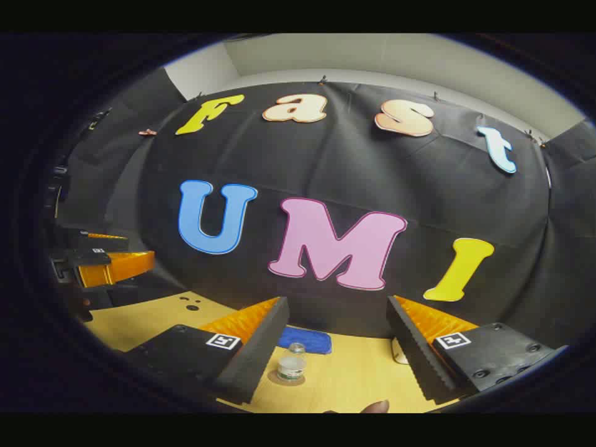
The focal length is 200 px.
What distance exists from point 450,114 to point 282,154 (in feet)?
2.28

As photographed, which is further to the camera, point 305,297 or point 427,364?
point 305,297

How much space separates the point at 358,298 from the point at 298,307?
219mm

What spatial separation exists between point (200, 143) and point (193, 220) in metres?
0.37

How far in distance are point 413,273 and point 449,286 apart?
0.18 metres

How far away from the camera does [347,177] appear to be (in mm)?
625

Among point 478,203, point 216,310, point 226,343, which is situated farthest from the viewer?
point 216,310

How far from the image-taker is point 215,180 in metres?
0.73

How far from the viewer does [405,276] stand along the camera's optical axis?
0.59 metres

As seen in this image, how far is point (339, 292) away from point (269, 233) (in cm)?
33.2

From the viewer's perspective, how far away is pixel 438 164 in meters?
0.56

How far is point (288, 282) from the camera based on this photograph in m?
0.68

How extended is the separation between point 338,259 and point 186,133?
2.926 feet

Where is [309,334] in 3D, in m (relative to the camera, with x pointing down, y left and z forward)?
(0.437, -0.027, 0.620)

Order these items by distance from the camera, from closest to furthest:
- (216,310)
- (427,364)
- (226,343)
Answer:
1. (427,364)
2. (226,343)
3. (216,310)

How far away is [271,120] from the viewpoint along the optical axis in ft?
2.29

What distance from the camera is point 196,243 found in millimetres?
729

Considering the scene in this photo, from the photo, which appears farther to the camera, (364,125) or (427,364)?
(364,125)

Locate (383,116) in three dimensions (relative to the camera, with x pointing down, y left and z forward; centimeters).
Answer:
(-45.6, -28.6, 60.7)

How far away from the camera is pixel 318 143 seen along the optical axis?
0.65 m

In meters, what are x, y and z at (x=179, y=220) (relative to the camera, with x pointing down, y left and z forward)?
(-0.026, 0.483, 0.730)

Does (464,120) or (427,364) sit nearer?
(427,364)

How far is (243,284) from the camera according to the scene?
0.72 m
